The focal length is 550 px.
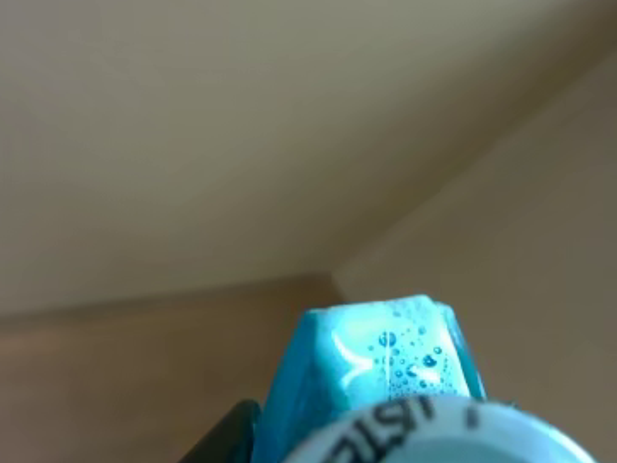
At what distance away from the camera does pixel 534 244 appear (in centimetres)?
66.6

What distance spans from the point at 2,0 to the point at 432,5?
0.257 m

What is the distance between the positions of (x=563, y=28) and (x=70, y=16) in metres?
0.455

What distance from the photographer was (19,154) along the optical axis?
11.85 inches

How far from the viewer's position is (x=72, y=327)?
47.9cm

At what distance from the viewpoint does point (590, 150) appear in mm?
634

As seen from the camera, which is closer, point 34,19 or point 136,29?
point 34,19

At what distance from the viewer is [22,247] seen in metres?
0.379

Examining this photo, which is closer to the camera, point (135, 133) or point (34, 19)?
point (34, 19)

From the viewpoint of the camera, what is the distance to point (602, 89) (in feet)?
2.069

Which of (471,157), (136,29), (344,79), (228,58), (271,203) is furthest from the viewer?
(471,157)

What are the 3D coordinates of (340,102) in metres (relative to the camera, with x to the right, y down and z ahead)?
(0.026, -0.098, 0.422)

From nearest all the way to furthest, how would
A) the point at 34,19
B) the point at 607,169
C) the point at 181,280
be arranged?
the point at 34,19 < the point at 181,280 < the point at 607,169

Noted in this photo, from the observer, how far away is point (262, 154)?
0.433 metres

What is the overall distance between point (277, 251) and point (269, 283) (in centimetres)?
8.1

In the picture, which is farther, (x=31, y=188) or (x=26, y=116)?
(x=31, y=188)

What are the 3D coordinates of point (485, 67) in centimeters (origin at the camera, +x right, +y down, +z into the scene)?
(16.7, -15.5, 50.1)

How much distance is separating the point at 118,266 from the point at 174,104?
19.4 centimetres

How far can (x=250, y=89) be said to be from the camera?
35.1 cm

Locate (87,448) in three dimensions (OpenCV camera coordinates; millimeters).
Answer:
(-158, 157, 424)

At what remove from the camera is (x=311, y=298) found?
0.764 m

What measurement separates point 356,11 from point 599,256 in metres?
0.461

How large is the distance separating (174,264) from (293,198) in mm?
126
